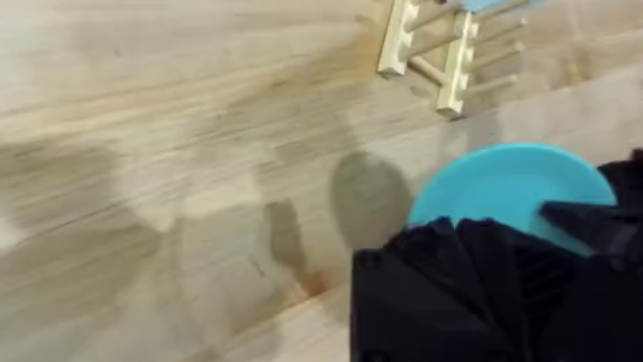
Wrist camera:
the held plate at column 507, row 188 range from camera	27.1 centimeters
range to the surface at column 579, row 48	55.3 centimeters
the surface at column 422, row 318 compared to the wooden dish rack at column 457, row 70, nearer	The surface at column 422, row 318
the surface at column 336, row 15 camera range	37.0 centimeters
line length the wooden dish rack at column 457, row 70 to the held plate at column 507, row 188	17.4 centimeters
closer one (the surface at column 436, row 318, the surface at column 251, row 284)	The surface at column 436, row 318
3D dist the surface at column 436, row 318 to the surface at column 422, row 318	0.4 centimeters
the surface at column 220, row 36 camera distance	31.9 centimeters
